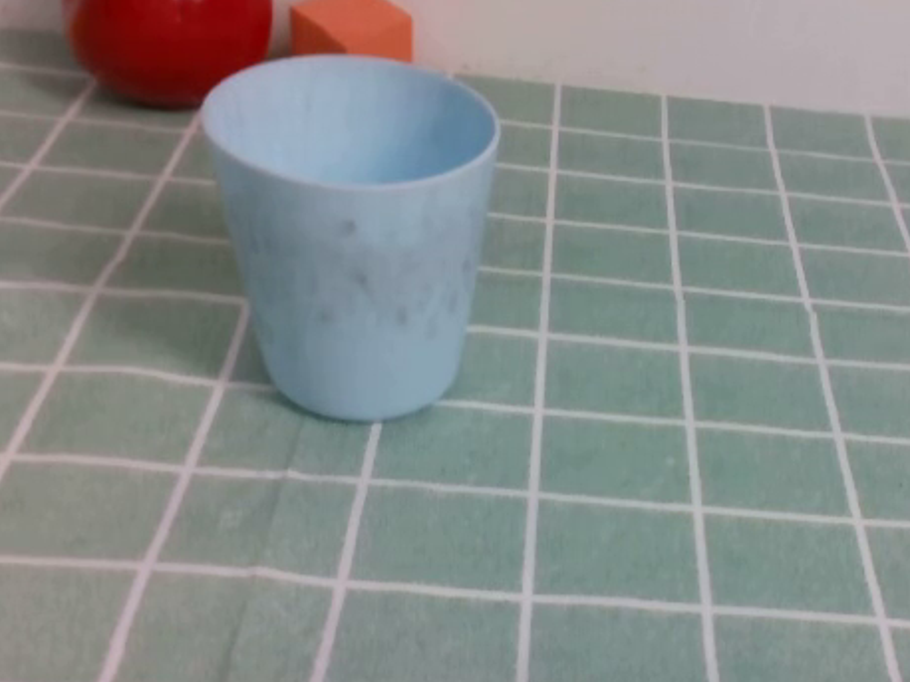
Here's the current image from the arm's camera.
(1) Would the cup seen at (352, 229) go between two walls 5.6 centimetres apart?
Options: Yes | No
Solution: No
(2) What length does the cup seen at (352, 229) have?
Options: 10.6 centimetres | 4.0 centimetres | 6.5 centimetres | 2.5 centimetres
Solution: 10.6 centimetres
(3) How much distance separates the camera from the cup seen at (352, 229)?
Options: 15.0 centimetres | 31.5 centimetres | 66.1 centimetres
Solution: 31.5 centimetres
